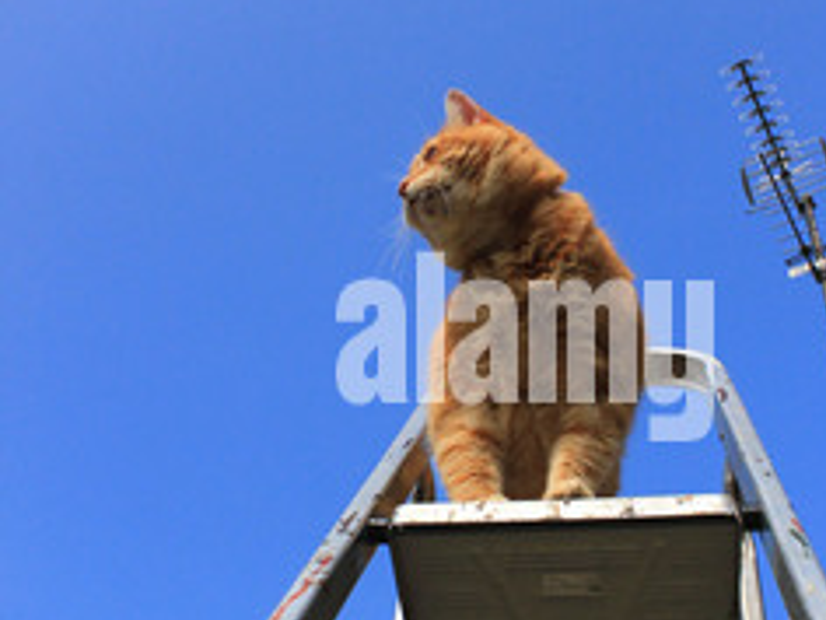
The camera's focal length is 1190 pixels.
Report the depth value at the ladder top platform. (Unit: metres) 0.928 meters.
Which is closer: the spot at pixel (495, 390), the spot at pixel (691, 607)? The spot at pixel (691, 607).
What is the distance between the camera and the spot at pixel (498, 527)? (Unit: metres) 0.886 meters.
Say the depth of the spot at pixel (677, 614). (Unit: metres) 0.993 meters.
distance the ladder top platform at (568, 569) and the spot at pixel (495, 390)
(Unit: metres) 0.309 meters.
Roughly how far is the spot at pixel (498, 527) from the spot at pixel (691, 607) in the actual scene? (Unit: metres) 0.201 meters.
